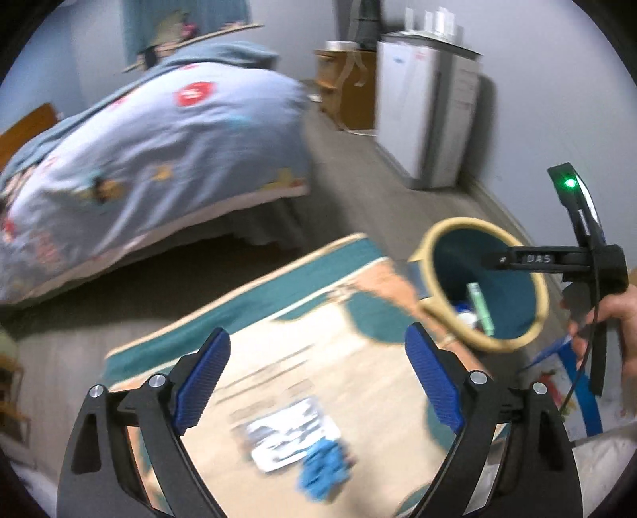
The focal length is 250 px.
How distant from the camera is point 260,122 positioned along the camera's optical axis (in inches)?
13.65

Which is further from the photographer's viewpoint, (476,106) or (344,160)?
(344,160)

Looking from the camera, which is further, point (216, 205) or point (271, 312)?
point (216, 205)

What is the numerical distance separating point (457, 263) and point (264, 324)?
1.325 feet

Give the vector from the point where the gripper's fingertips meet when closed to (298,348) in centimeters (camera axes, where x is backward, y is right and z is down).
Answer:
(-17.9, -2.7, 7.7)

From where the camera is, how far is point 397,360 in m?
0.289

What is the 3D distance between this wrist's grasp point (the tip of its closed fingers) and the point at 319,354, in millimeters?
191

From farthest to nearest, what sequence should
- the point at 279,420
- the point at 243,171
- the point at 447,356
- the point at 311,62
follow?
the point at 311,62 → the point at 243,171 → the point at 279,420 → the point at 447,356

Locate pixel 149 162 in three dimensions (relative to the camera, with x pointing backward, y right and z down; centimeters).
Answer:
(-36.2, -32.8, -19.5)

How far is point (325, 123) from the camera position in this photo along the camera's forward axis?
138.2cm

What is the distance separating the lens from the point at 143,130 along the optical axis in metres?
0.336

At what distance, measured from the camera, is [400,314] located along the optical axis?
0.327 meters

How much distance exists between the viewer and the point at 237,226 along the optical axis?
52.0cm

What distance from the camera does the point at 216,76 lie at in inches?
13.83

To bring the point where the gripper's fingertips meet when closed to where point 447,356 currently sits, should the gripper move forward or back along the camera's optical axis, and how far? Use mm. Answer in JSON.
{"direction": "back", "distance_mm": 47}

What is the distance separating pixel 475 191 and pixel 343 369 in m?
0.930

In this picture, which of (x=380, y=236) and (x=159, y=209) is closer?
(x=159, y=209)

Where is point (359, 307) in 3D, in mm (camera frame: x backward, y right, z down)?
(-339, 57, 62)

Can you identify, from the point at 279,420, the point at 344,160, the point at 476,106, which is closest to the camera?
the point at 279,420

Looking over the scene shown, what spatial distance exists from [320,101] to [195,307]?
1548mm

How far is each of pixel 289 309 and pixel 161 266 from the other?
2.021ft

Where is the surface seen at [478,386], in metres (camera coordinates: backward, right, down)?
(-0.063, 0.054, 0.042)

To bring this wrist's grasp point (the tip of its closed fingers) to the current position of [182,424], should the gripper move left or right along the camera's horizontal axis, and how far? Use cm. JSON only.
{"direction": "left", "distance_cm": 4.4}

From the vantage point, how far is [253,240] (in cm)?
54.6

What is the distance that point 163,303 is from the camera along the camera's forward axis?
0.621 m

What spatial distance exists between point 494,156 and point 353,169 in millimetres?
601

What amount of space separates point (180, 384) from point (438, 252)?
0.443 meters
